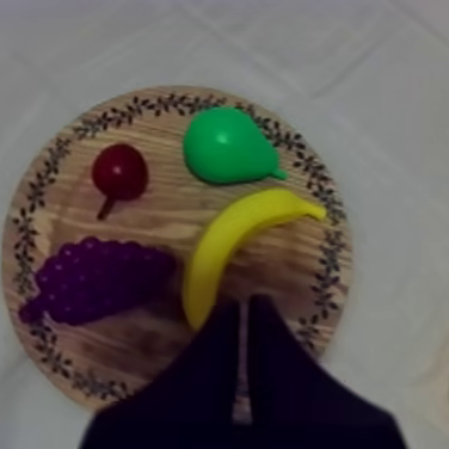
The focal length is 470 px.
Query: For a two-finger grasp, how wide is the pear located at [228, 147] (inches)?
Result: 2.8 in
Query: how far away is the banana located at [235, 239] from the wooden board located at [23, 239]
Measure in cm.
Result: 18.8 cm
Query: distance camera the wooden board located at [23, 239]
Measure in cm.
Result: 36.8 cm
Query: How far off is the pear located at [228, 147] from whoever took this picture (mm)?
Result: 362 mm
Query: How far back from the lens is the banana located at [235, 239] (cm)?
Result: 36.1 cm
